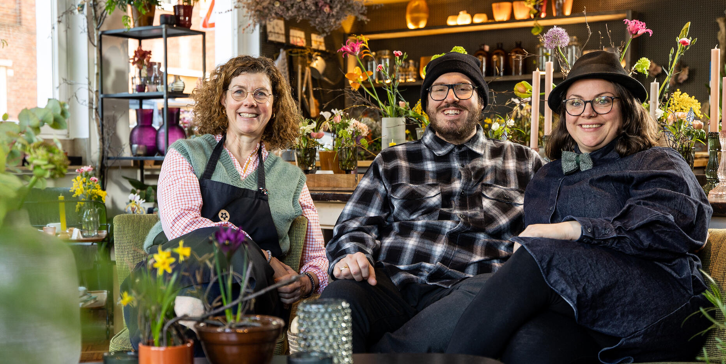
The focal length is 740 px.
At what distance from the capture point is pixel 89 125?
4599mm

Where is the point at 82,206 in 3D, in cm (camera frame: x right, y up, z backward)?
(-123, -11, -322)

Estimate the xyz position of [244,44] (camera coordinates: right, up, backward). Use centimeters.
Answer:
(-94, 109, -585)

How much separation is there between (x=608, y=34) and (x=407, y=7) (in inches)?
156

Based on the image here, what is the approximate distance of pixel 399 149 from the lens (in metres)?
2.31

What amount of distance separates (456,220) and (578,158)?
1.25 ft

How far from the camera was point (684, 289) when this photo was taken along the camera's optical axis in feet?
5.43

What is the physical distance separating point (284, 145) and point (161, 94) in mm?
2215

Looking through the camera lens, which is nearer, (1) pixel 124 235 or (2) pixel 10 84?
(1) pixel 124 235

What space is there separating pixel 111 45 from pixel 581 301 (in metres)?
3.86

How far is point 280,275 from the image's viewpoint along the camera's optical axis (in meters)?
2.01

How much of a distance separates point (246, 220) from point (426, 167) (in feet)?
1.87

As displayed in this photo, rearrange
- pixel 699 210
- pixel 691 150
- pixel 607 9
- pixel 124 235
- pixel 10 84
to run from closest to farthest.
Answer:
pixel 699 210, pixel 124 235, pixel 691 150, pixel 10 84, pixel 607 9

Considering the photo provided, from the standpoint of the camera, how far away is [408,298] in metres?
2.03

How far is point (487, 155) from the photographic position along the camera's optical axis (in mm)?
2253

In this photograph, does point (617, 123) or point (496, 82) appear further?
point (496, 82)

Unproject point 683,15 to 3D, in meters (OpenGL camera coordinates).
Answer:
(2.49, 1.29, -5.84)

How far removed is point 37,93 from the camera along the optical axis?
452 cm

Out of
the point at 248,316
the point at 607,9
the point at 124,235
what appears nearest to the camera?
the point at 248,316

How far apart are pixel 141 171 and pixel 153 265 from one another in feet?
12.6

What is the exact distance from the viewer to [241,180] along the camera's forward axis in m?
2.14

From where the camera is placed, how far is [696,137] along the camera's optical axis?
244 centimetres
